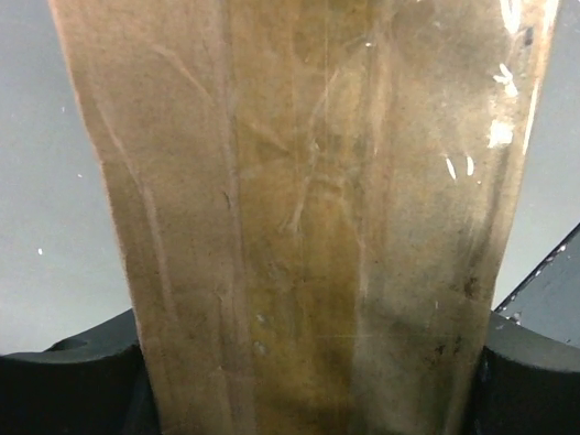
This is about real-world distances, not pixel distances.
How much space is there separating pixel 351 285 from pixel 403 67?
3.7 centimetres

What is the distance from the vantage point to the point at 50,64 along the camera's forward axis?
0.228 meters

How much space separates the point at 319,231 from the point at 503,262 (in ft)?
0.822

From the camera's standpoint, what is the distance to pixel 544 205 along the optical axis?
10.26 inches

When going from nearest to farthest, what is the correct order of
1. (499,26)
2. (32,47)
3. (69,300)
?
(499,26)
(32,47)
(69,300)

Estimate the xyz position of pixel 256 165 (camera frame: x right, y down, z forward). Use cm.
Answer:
(-0.5, -0.8, 6.9)

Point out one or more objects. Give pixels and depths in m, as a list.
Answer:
- box (305, 210): 0.071 m

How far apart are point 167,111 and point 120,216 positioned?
0.019 m

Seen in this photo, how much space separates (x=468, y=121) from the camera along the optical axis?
64 millimetres

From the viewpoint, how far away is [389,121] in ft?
0.213

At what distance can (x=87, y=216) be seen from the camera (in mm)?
269

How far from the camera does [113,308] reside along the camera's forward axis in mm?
302

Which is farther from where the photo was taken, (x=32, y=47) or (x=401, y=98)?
(x=32, y=47)

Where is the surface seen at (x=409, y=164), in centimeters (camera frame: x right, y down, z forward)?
(1.9, -0.8, 6.7)

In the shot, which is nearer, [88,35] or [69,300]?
[88,35]

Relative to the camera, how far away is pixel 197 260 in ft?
0.247

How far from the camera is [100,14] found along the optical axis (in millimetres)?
61

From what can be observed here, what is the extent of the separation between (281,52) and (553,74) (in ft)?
0.733
